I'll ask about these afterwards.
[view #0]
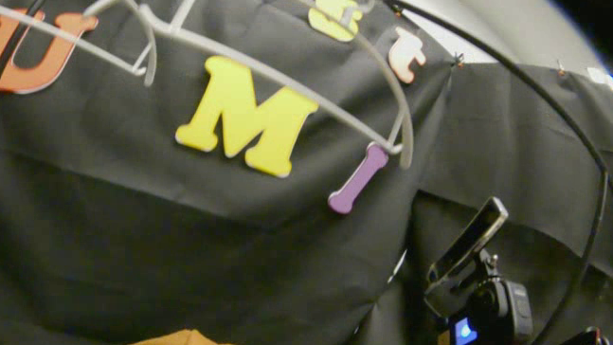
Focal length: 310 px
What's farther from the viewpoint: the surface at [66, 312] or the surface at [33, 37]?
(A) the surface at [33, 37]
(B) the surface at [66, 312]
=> (B) the surface at [66, 312]
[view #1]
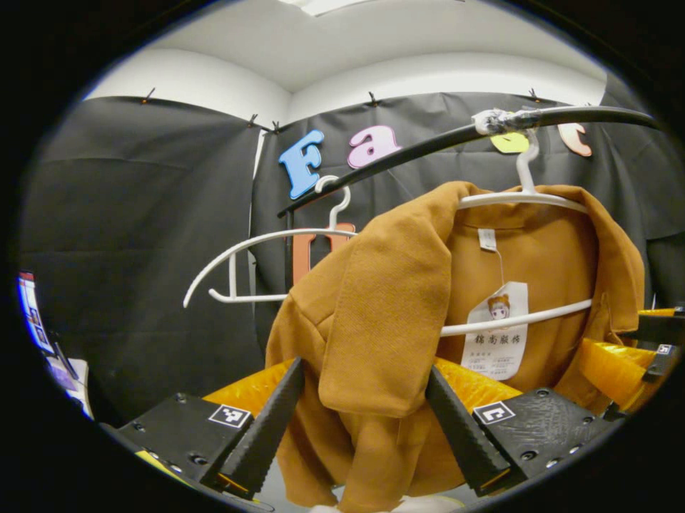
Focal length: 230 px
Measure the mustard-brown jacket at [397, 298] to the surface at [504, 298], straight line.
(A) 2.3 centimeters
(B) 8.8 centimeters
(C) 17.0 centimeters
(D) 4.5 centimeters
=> (B) 8.8 centimeters
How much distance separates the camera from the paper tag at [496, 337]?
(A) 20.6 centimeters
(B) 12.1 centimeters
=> (B) 12.1 centimeters
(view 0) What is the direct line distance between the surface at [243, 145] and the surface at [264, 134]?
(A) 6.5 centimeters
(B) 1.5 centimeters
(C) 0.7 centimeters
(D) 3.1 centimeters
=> (A) 6.5 centimeters
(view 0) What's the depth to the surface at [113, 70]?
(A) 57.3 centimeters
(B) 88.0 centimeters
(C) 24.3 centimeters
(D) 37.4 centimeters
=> (A) 57.3 centimeters
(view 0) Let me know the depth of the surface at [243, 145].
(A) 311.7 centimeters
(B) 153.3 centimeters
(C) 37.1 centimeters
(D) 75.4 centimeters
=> (D) 75.4 centimeters
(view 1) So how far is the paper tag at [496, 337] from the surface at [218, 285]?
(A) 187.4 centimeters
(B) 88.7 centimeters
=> (B) 88.7 centimeters
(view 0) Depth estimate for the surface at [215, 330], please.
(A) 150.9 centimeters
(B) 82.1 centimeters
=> (B) 82.1 centimeters
